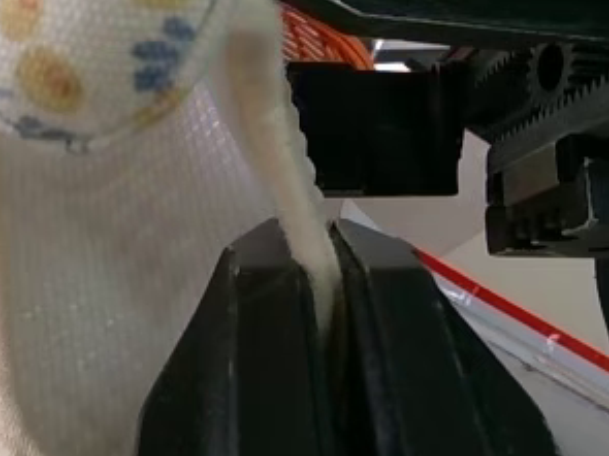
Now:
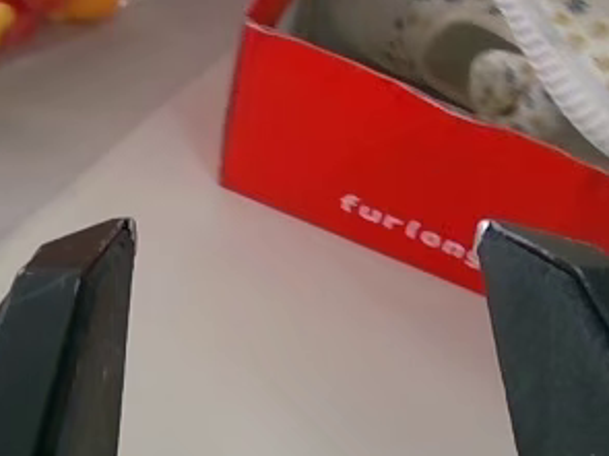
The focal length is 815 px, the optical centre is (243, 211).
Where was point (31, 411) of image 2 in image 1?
on the gripper
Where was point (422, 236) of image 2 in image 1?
out of view
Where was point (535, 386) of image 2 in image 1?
on the gripper
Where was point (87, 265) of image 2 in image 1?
on the gripper
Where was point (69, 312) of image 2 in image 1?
on the gripper
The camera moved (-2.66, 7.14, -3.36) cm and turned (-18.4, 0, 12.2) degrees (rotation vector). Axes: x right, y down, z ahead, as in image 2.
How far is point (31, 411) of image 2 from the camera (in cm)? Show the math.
In image 1: it moves with the camera, so can't triangulate
Depth ≈ 6.3 cm
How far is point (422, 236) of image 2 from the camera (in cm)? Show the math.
In image 1: out of view, so can't triangulate
Depth ≈ 26.9 cm
